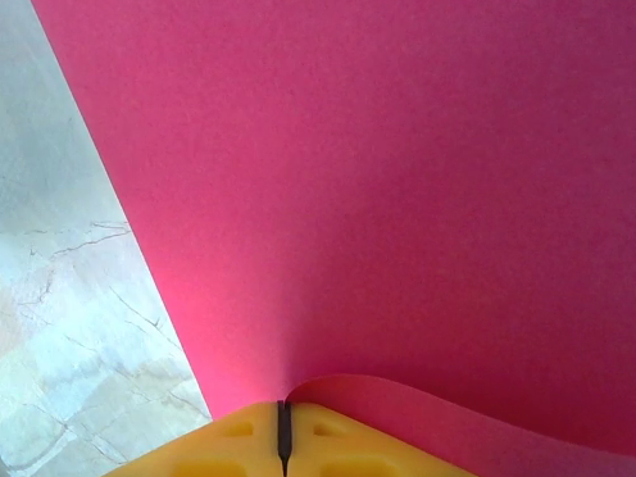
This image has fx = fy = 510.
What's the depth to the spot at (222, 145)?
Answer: The spot at (222, 145) sits about 3.0 in away.
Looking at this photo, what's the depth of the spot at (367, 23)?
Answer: That's 2.2 in.
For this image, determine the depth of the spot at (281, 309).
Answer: Estimated at 3.3 in.
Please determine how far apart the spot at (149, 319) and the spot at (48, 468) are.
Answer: It's about 7.1 in.
